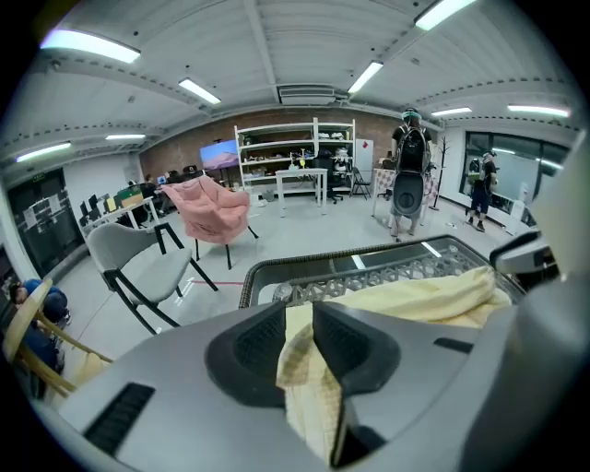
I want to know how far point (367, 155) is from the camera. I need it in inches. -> 124 inches.
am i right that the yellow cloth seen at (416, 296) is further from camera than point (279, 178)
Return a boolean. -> False
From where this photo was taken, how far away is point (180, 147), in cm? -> 320 centimetres.
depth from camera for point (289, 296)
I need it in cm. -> 22 centimetres.
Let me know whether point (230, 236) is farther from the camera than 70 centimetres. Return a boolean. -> True
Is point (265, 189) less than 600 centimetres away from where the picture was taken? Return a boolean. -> True
